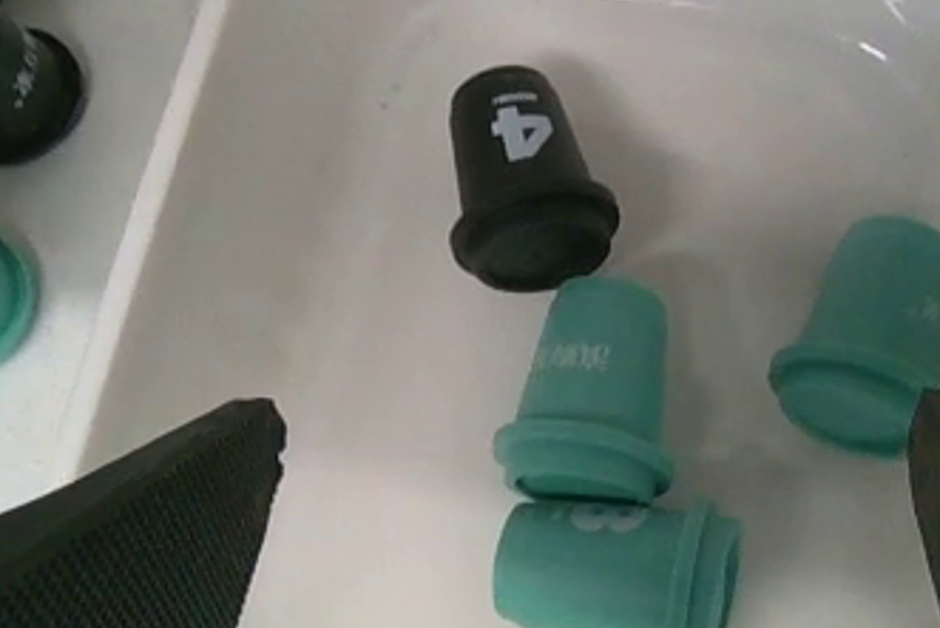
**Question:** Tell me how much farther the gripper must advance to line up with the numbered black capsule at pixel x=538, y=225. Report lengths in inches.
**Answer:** 3.0 in.

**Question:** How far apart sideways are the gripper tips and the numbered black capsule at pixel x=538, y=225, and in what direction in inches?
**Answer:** 0.2 in to the left.

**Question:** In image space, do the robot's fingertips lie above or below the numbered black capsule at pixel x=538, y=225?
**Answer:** Below.

